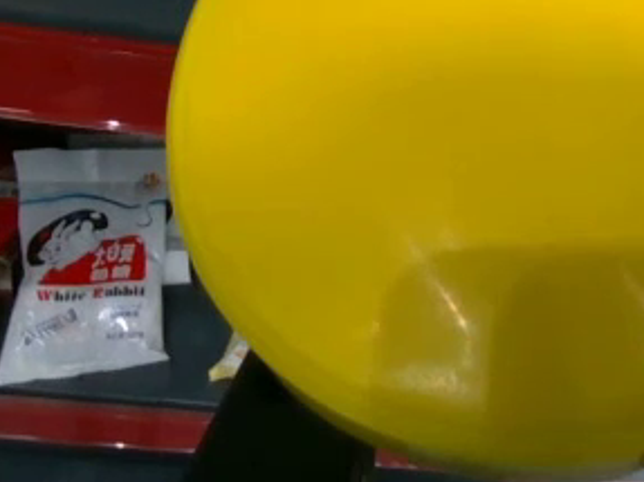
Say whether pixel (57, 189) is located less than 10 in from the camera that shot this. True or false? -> false
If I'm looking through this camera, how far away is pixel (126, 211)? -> 29 in.
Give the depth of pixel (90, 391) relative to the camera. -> Close to 27 in.
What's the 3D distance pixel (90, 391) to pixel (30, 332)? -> My estimate is 3 in.
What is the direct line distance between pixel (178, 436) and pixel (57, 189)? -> Estimated: 10 in.
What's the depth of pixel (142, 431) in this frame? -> The depth is 27 in.
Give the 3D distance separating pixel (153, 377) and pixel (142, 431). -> Best guess: 2 in.
